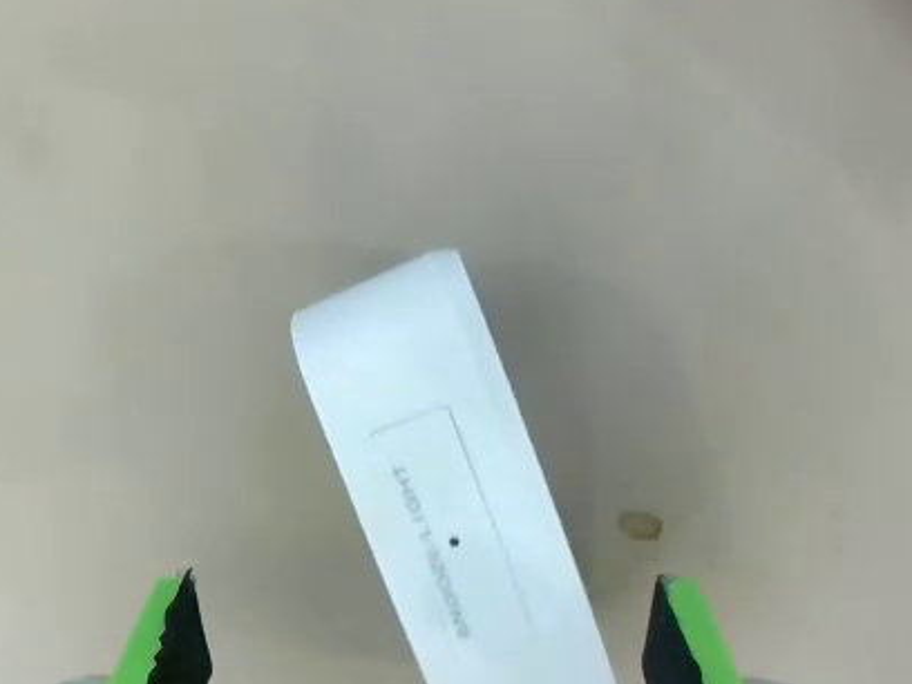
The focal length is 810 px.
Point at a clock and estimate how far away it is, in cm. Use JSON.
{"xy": [448, 501], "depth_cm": 19.5}
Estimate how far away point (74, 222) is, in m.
0.270
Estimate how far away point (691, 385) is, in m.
0.258
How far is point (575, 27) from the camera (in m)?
0.252
